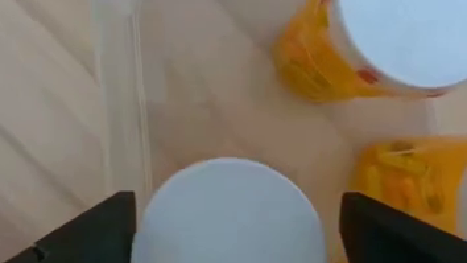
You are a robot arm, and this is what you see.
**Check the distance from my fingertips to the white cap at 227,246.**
About 18 mm.

